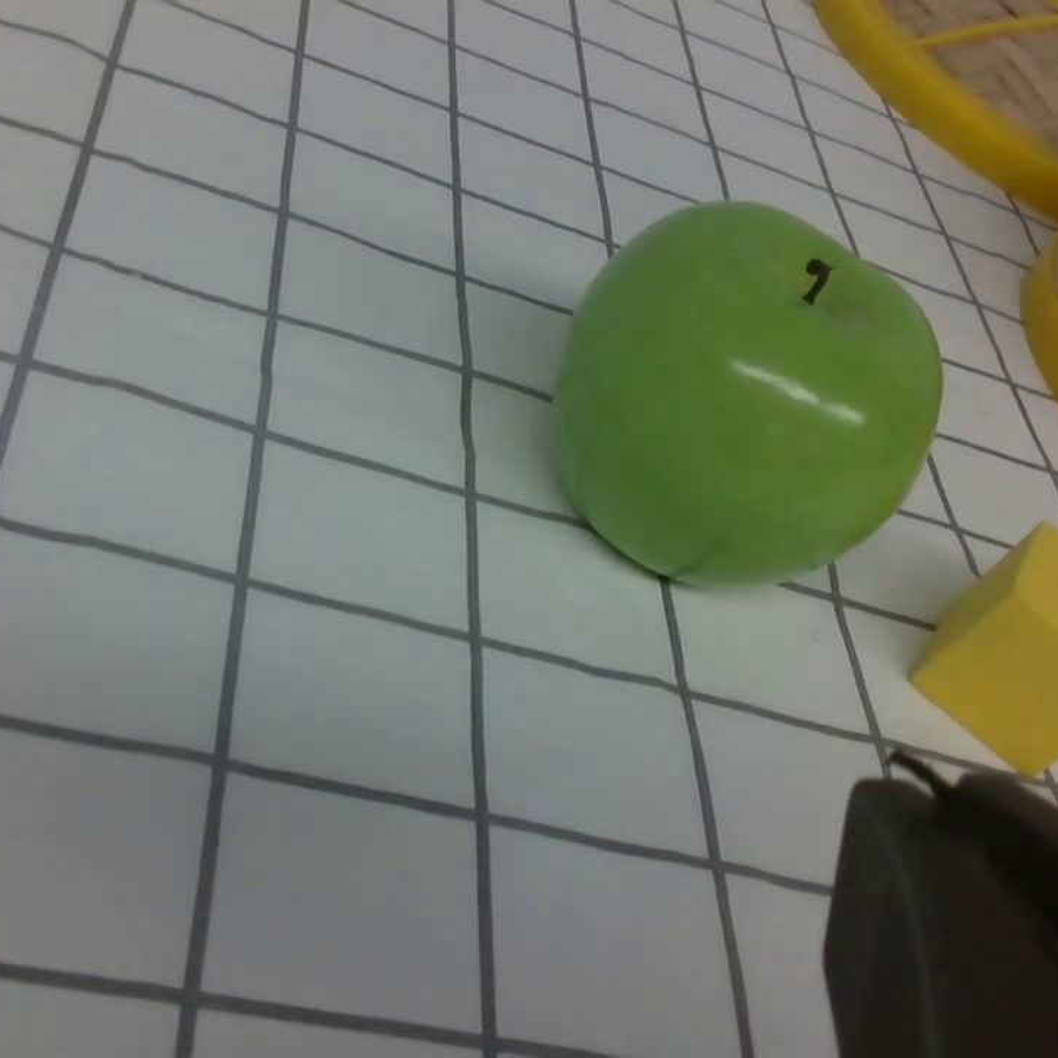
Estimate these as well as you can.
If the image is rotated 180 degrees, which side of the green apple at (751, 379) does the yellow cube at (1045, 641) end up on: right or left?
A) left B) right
A
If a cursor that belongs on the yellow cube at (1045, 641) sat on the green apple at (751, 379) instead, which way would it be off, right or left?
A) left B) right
A
